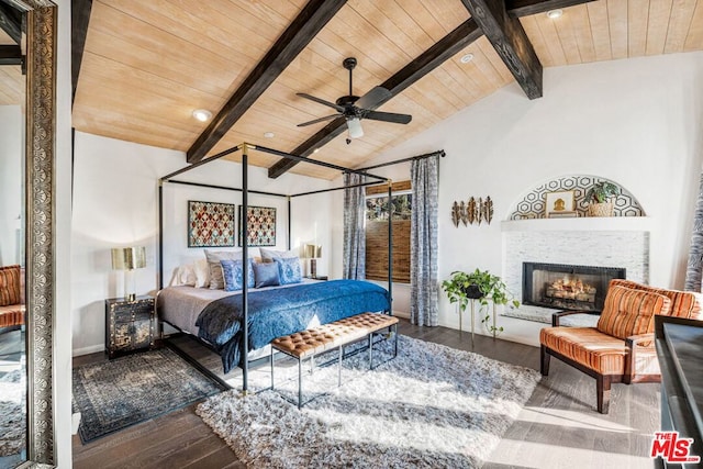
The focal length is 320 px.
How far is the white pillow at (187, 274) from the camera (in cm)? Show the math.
Opposite edges: (187, 264), (187, 285)
True size ≈ 29.1 cm
Size in the image = 285 - 264 = 21 px
Depth = focal length · true size / size in the image = 320 · 29.1 / 21 = 443.4 cm
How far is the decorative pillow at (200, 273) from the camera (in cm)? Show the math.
Opposite edges: (200, 259), (202, 287)
True size ≈ 37.5 cm
Size in the image = √((202 - 200)² + (287 - 259)²) = 28 px
Depth = focal length · true size / size in the image = 320 · 37.5 / 28 = 428.6 cm
